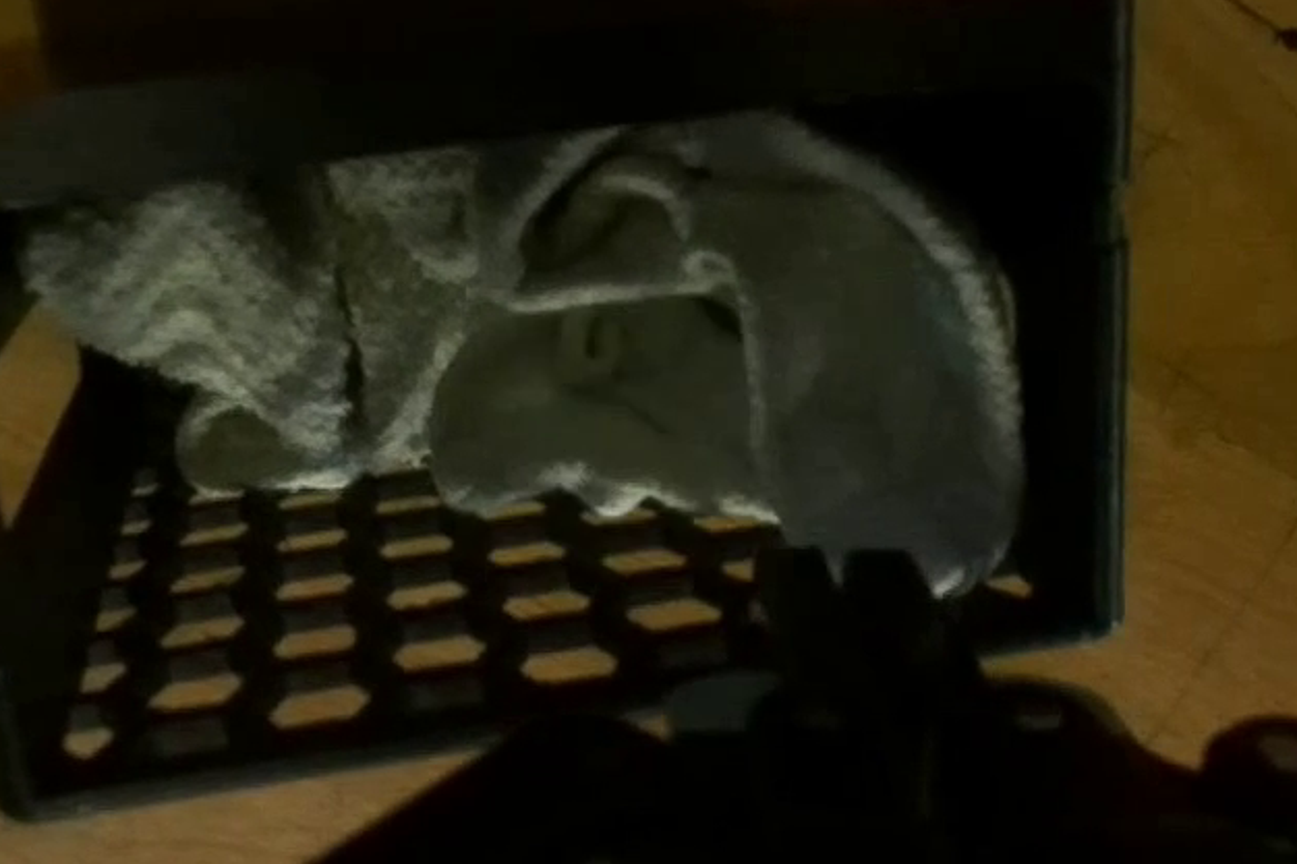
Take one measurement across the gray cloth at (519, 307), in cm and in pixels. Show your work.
Real size ≈ 12.4 cm
Edge pixels: (25, 238), (1020, 377)
Size in pixels = √((1020 − 25)² + (377 − 238)²) = 1005 px
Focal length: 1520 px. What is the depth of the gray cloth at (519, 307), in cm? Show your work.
Distance = focal length × real size ÷ size in pixels = 1520 × 12.4 ÷ 1005 = 18.8 cm
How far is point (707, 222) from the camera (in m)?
0.20
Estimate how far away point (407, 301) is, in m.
0.22
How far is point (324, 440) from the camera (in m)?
0.22
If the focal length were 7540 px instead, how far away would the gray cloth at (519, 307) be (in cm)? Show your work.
Distance = focal length × real size ÷ size in pixels = 7540 × 12.4 ÷ 1005 = 93.0 cm
